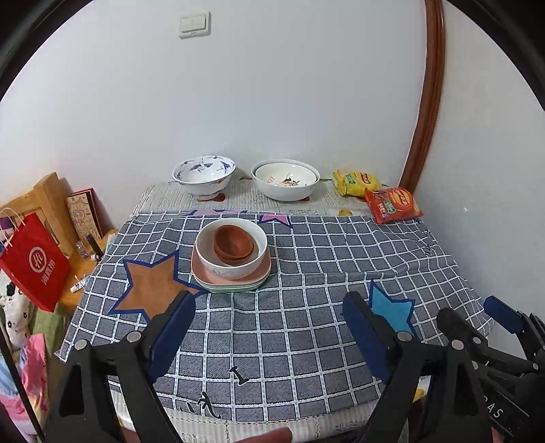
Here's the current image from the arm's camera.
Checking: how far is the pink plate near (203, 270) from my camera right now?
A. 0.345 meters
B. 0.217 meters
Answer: A
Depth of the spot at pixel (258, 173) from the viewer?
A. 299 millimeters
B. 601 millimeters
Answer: B
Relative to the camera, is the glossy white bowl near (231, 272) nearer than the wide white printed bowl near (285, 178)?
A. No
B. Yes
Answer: B
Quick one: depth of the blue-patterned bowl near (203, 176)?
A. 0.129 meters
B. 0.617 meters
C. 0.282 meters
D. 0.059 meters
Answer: B
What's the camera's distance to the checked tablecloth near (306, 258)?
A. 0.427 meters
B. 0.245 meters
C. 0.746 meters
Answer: A
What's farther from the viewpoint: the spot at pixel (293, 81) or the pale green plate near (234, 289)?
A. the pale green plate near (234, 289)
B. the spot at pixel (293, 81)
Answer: B
